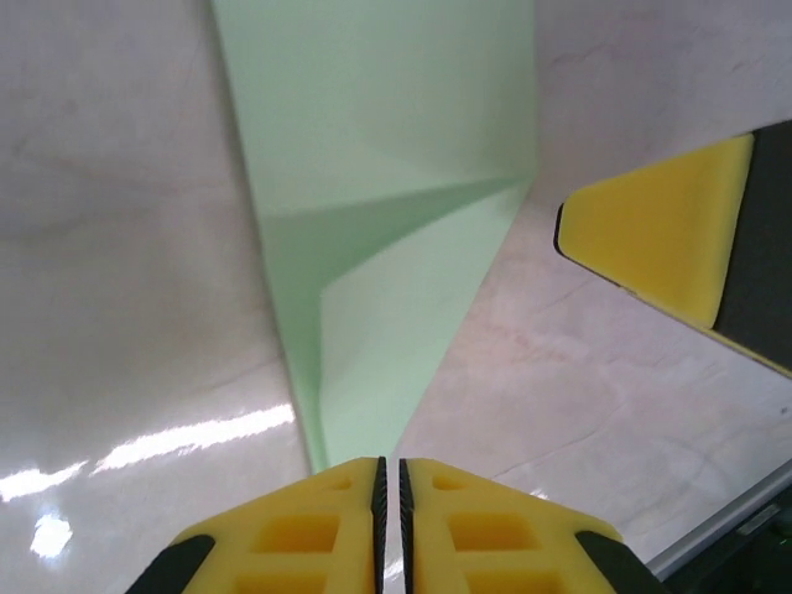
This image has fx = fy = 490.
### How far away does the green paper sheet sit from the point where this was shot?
14.0 cm

